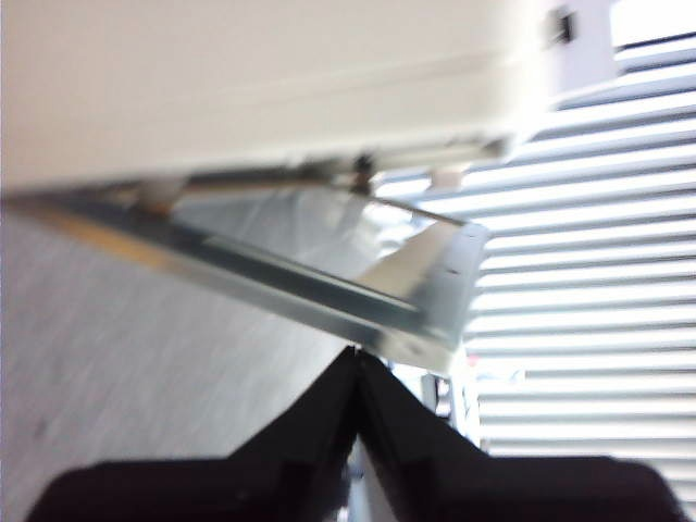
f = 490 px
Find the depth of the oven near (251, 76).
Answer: 11.0 cm.
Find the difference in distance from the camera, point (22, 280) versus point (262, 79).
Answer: 10.4 cm.
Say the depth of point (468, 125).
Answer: 10.2 cm.
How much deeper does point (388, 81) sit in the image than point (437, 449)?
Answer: 2.3 cm.
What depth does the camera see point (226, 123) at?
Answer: 11.5 cm.
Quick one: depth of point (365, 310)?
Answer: 14.3 cm.
